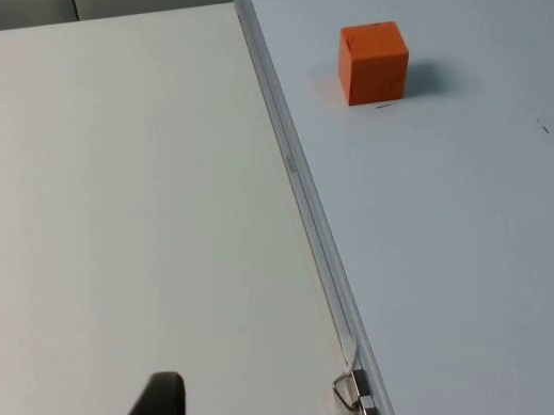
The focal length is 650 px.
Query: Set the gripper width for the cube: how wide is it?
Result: about 6.2 centimetres
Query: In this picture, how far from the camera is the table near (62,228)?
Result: about 53.8 centimetres
